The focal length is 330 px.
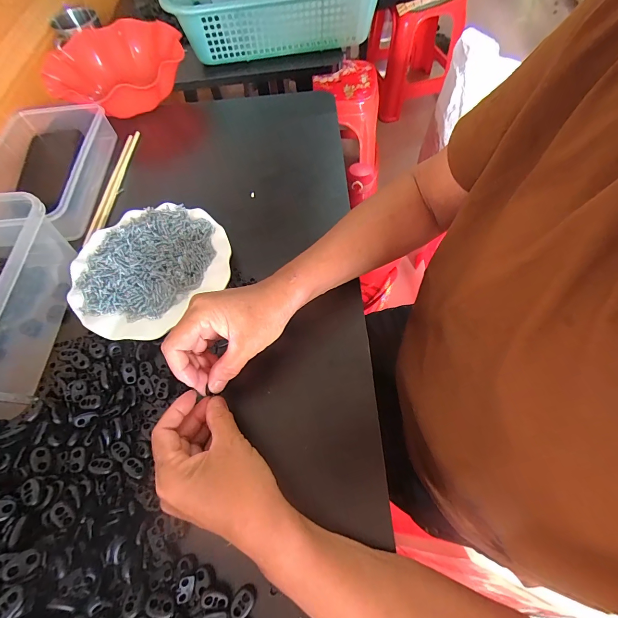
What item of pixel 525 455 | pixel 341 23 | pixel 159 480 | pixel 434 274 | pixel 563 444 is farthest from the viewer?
pixel 341 23

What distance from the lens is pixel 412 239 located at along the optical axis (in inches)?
14.43

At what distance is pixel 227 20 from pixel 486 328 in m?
0.65

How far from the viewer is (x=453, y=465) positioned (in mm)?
289

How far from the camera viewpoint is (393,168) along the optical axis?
6.197 ft

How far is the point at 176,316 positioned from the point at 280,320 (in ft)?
0.47

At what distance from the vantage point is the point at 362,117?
114.7 cm

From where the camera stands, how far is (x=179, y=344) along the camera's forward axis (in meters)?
0.27

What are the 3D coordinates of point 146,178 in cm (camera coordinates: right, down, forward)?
(-26.0, -21.0, 52.9)

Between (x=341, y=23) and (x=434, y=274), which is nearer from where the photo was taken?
(x=434, y=274)

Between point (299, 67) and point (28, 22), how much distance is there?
52.2cm

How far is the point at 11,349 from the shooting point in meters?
0.37

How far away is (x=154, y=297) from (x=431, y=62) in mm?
2191

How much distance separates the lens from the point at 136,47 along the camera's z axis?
2.032 feet

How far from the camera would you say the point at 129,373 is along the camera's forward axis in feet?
1.11

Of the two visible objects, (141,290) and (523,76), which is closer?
(523,76)

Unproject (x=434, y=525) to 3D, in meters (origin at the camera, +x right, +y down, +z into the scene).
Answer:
(0.163, 0.281, 0.429)

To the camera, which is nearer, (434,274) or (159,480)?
(159,480)

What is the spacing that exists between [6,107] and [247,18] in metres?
0.43

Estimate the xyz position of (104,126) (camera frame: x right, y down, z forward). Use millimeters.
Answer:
(-323, -288, 520)

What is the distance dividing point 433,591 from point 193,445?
0.21 metres

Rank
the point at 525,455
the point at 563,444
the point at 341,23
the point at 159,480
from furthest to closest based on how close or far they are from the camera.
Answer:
the point at 341,23 → the point at 159,480 → the point at 525,455 → the point at 563,444

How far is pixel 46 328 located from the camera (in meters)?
0.39
